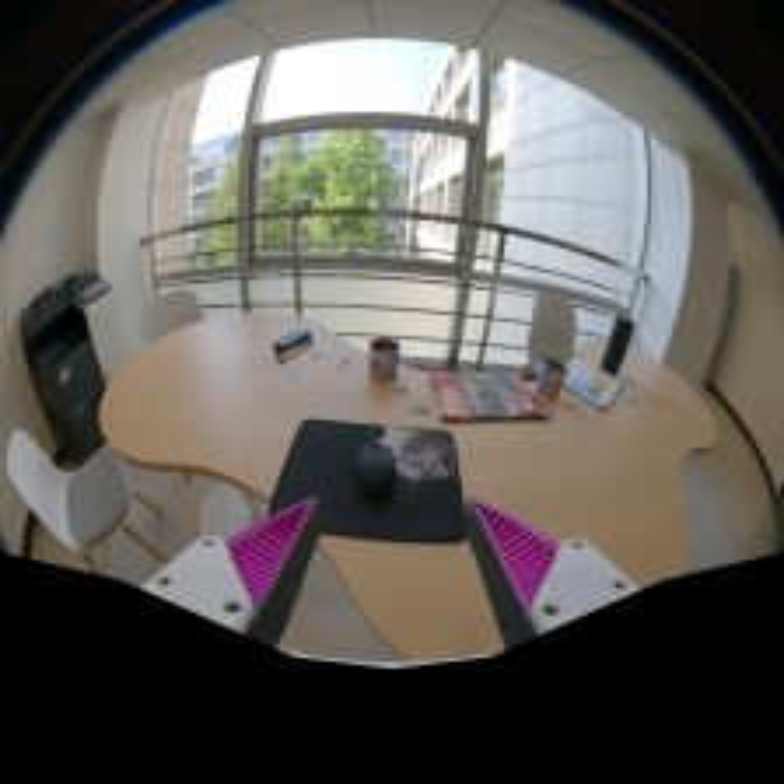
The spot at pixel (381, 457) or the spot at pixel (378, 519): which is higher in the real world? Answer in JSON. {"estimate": "spot at pixel (381, 457)"}
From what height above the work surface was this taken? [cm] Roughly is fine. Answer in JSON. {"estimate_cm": 39}
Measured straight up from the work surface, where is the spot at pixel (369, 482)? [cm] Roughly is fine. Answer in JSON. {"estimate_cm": 3}
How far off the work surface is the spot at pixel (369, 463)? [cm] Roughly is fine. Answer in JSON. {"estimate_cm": 5}
